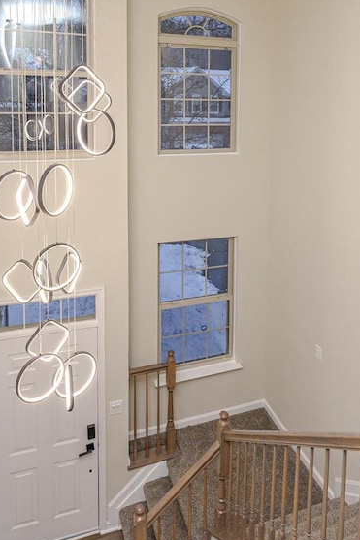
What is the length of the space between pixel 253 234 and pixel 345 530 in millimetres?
3297

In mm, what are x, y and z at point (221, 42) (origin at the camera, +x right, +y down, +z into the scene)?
(407, -2272, 6227)

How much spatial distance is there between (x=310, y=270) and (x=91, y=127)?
244 cm

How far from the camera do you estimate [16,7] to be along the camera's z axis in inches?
195

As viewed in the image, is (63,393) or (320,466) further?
(320,466)

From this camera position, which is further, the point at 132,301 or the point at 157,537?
the point at 132,301

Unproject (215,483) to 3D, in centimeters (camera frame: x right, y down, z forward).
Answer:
(35, 206, 562)

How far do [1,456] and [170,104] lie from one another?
3.76 meters

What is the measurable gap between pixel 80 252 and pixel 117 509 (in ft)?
8.68

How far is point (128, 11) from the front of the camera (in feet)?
18.3

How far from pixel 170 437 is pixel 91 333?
153 cm

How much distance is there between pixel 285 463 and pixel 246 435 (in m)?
0.51

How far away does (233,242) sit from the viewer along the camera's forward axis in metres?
6.56

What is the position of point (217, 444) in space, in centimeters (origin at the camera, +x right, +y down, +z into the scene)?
(28, 130, 434)

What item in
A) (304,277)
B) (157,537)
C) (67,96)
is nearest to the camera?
(67,96)

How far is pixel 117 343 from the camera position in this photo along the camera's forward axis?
559 centimetres

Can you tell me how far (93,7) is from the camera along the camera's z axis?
515 centimetres

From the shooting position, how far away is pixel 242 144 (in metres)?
6.37

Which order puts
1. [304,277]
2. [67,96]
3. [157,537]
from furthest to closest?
[304,277] > [157,537] > [67,96]

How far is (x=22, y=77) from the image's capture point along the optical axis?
16.4 ft

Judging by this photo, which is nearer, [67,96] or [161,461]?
[67,96]

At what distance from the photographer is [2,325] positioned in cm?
515

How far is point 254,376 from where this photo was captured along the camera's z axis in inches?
268
